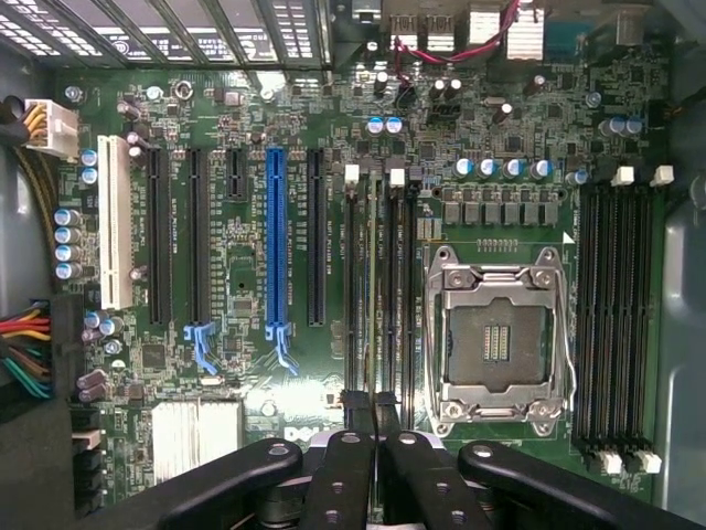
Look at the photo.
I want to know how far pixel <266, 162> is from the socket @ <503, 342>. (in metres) Looks like 0.157 metres.
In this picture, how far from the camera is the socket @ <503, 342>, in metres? About 0.231 metres.
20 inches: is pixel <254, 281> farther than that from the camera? nope
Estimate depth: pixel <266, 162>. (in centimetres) Approximately 22.4 centimetres.
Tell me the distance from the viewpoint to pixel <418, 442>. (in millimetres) It's about 110 millimetres away.
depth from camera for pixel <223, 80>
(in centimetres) 22.5 centimetres, roughly.
